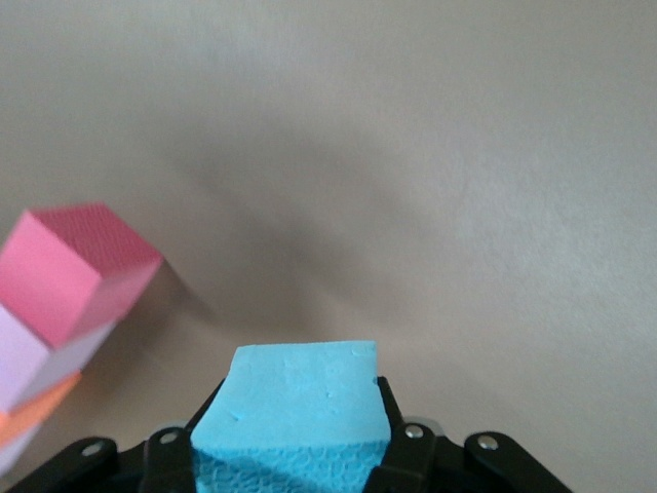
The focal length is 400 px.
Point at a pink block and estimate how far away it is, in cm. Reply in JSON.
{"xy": [76, 267], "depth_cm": 22.2}
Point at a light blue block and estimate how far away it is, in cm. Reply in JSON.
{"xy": [295, 421], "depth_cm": 11.2}
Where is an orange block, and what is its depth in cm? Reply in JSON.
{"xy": [35, 411], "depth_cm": 28.6}
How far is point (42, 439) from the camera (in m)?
0.323
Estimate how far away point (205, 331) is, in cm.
28.0
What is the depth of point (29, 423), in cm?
29.3
